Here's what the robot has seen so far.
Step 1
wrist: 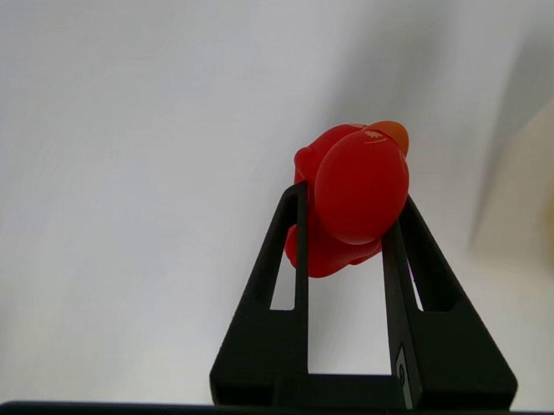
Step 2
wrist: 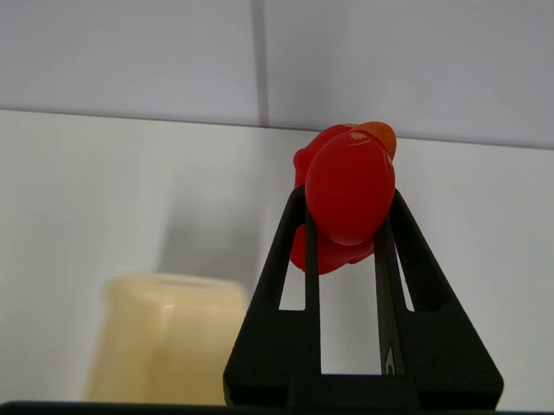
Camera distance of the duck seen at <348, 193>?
approximately 107 mm
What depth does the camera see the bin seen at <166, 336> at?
approximately 353 mm
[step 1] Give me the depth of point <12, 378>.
approximately 319 mm
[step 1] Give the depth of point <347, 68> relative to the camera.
approximately 340 mm
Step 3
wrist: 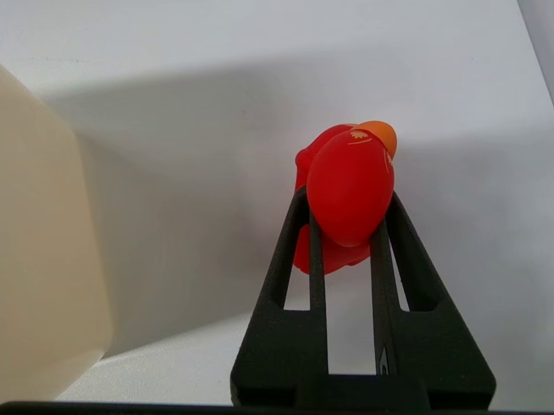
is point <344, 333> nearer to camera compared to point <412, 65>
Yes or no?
yes
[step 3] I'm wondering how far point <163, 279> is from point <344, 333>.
approximately 82 mm
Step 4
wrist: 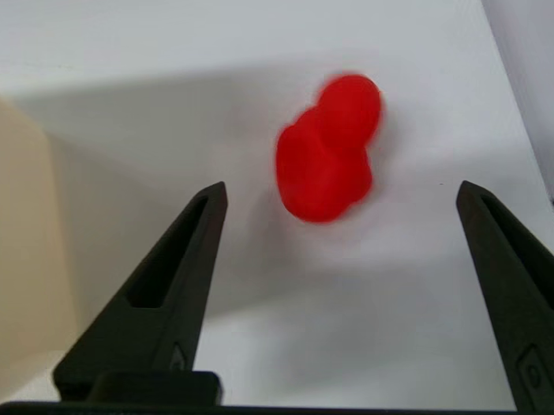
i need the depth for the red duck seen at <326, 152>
approximately 157 mm
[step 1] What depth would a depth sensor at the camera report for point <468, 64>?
approximately 320 mm
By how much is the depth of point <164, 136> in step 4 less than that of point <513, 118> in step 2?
263 mm
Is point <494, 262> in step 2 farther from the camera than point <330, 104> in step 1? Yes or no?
yes
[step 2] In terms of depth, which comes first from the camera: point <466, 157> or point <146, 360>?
point <146, 360>
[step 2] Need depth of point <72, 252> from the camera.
approximately 398 mm
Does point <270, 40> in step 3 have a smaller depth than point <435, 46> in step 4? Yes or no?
yes
